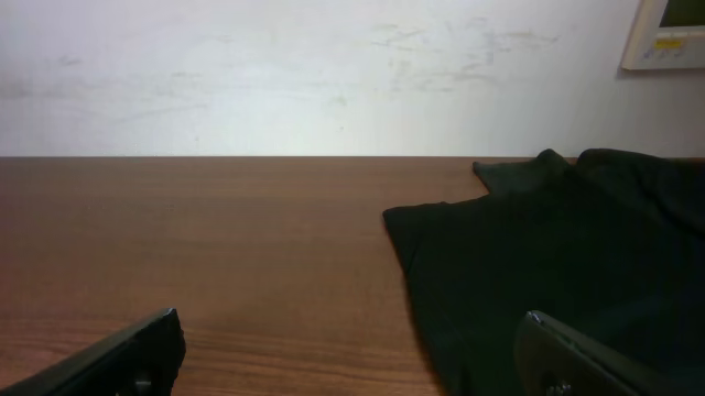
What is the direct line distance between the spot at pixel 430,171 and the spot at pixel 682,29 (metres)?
0.395 metres.

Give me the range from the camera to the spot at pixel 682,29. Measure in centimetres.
49.6 centimetres.

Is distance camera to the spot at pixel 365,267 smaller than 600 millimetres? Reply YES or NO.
YES.

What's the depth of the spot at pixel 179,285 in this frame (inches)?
14.3 inches.

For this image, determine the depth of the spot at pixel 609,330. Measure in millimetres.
289 millimetres.

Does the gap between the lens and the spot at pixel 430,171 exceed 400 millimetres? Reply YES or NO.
YES.

